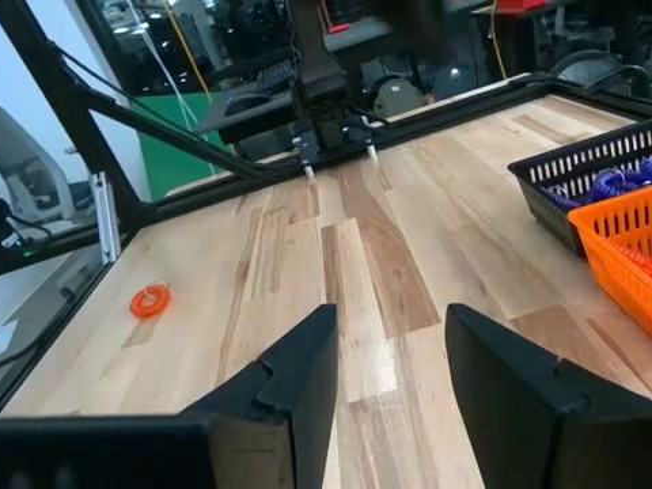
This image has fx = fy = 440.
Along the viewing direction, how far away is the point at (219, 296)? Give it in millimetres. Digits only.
476

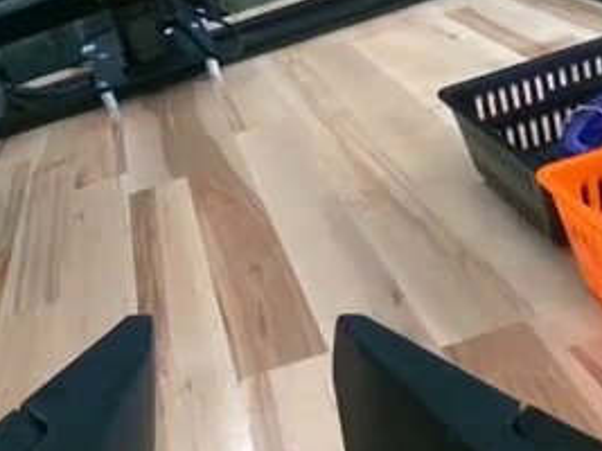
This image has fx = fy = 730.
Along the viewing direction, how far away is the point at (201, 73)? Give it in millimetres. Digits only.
722

